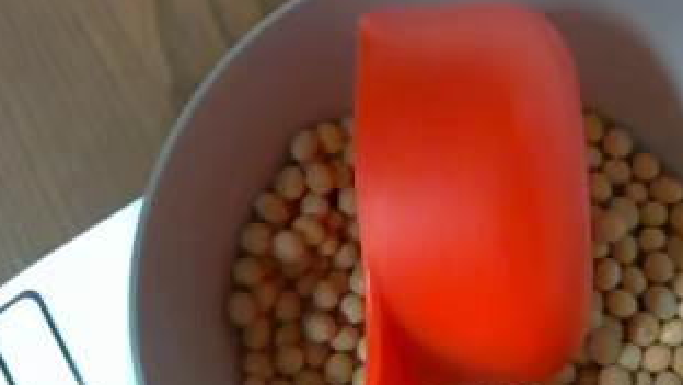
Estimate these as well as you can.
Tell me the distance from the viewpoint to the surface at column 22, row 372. roughly 18.0cm
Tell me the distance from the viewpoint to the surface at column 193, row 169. roughly 12.7cm
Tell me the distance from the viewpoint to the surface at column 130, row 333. roughly 11.4cm
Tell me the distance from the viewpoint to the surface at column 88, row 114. roughly 22.2cm
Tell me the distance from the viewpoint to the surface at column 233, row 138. roughly 13.2cm
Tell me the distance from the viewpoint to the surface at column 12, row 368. roughly 18.1cm
